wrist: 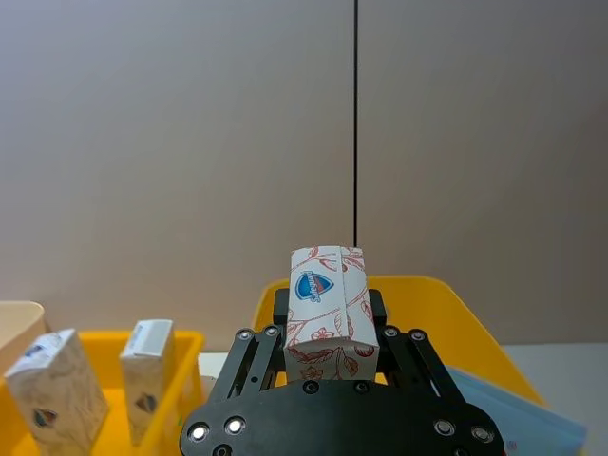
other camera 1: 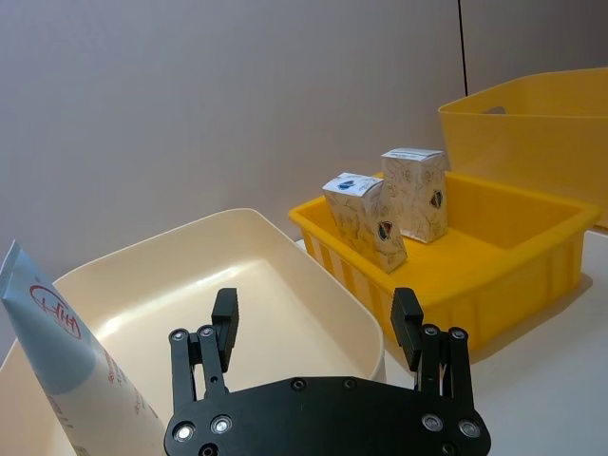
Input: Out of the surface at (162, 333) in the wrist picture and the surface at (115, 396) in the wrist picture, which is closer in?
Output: The surface at (162, 333) in the wrist picture.
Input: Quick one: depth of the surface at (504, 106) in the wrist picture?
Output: ~0.404 meters.
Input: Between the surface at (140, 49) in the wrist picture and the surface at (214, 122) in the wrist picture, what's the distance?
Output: ~0.106 meters.
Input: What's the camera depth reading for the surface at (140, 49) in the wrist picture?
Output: ~0.392 meters.
